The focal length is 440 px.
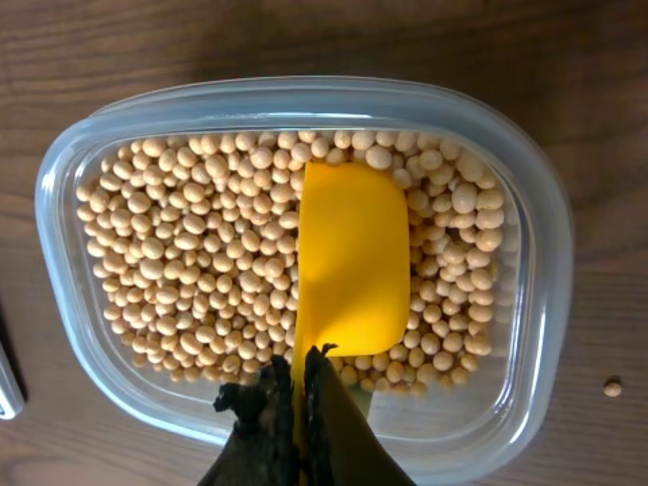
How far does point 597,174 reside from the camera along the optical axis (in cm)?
16.2

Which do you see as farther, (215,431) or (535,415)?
(215,431)

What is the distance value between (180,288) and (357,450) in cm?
11.1

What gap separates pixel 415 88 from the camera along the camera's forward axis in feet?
0.343

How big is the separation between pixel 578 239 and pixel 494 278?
5.7cm

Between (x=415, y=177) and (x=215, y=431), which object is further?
(x=215, y=431)

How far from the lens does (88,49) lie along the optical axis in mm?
194

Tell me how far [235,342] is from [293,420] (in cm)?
9.2

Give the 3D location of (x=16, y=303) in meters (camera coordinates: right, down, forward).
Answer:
(-0.202, 0.040, 0.270)

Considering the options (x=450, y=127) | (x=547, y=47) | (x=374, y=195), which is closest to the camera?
(x=450, y=127)

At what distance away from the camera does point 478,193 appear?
128 mm

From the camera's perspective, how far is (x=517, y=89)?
0.519 feet

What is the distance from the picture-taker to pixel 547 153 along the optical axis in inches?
6.42

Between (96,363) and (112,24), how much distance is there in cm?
14.7

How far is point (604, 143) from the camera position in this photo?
158mm

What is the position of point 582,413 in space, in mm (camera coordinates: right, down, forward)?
(109, 72, 195)

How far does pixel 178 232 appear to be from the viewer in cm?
14.8

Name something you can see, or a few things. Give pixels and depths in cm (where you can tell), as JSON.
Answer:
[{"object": "yellow scoop", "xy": [355, 263]}, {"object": "clear tub", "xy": [548, 272]}, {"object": "beans", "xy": [196, 257], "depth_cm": 15.2}]
